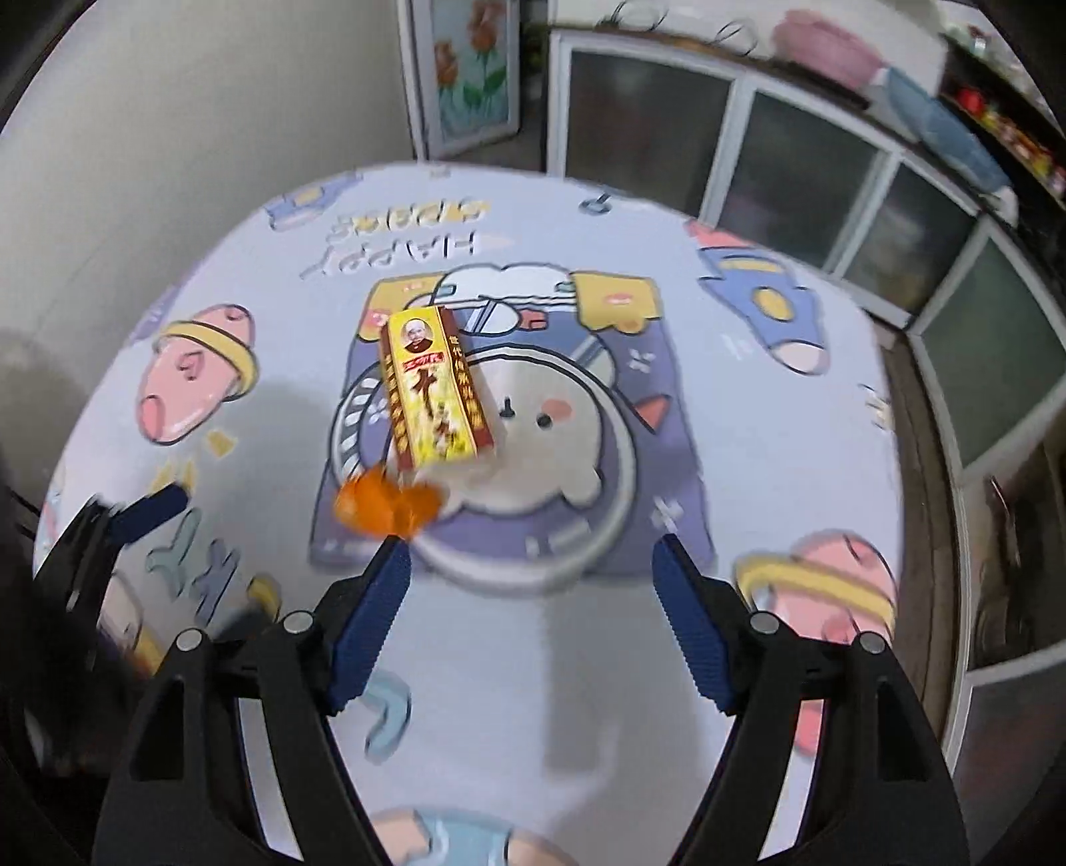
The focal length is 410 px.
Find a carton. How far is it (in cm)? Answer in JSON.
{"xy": [434, 394], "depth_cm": 23.7}
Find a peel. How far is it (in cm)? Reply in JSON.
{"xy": [387, 507], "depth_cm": 21.1}
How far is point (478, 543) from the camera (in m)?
0.231
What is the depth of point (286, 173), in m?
0.994
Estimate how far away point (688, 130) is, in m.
0.832
